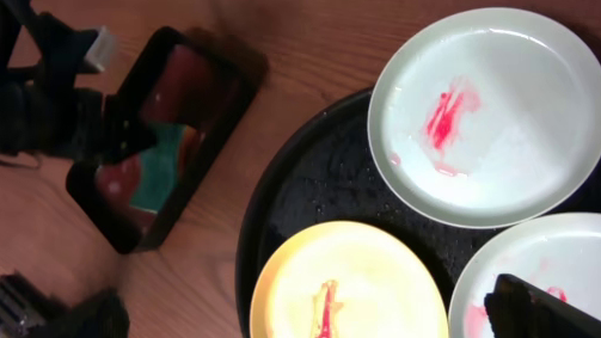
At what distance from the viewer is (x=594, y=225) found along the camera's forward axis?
0.931 ft

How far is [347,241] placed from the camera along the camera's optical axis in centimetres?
38.0

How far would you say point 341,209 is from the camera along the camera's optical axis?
0.394 meters

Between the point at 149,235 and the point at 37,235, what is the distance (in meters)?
0.278

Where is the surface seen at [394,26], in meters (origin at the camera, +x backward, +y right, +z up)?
(-0.422, 0.103, 0.155)

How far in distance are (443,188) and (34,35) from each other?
0.372 meters

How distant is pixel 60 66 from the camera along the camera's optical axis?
13.18 inches

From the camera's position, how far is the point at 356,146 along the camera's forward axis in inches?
15.80

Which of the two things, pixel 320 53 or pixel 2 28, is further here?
pixel 320 53

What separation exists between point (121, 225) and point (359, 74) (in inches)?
14.56

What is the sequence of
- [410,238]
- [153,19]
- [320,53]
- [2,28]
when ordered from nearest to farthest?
[2,28] < [410,238] < [320,53] < [153,19]

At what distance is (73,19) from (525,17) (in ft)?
2.450

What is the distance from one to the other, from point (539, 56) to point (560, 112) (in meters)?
0.049

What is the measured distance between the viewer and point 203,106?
20.21 inches

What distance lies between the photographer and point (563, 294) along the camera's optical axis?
29.5 cm

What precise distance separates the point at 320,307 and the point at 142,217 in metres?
0.273

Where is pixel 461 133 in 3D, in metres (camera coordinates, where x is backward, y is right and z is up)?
(-0.348, 0.145, 0.032)

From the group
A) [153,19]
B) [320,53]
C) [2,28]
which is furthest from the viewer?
[153,19]

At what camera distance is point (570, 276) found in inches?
11.59

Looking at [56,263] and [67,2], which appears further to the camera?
[67,2]

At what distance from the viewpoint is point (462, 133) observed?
0.348m

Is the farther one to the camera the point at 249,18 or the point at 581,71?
the point at 249,18

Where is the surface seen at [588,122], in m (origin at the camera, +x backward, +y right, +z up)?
(-0.295, 0.220, 0.036)
